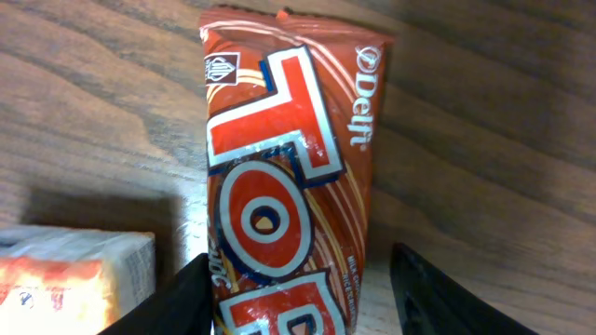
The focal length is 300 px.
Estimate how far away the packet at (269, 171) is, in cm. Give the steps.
Actual span ≈ 4.3 cm
Edges: (209, 171), (371, 171)
Span in pixels = 371 - 209 = 162 px
Distance from the camera = focal length * actual span / span in pixels = 300 * 4.3 / 162 = 8.0 cm
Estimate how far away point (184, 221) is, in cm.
10.0
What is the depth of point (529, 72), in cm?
8.7
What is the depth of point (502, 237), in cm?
9.5
